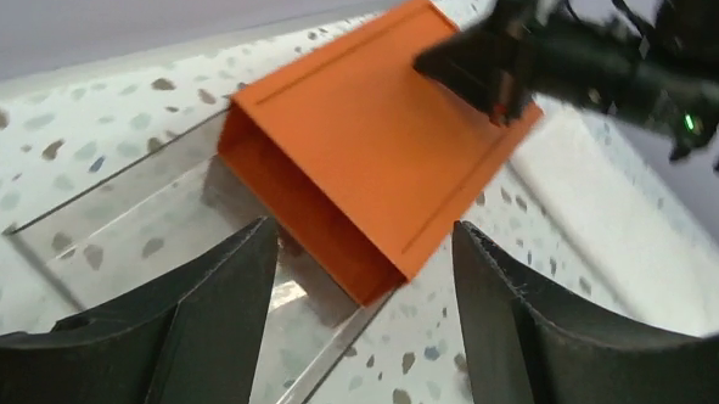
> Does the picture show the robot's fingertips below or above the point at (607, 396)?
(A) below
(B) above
(B)
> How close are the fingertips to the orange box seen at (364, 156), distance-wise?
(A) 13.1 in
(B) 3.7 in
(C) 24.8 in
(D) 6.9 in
(D)
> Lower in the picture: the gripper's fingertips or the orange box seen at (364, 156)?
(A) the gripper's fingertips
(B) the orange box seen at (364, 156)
(A)
